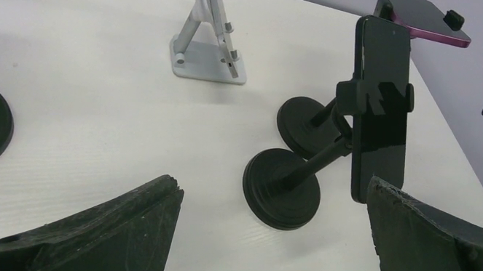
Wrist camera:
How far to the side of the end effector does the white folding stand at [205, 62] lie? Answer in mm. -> Left by 108 millimetres.
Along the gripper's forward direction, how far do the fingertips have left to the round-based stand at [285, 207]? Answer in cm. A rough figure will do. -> About 11 centimetres.
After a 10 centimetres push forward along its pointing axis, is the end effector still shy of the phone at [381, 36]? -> Yes.
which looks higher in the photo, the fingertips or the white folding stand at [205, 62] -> The white folding stand at [205, 62].
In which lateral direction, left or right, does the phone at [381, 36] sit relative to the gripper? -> Right.
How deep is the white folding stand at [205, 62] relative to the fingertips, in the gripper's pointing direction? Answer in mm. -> About 297 millimetres.
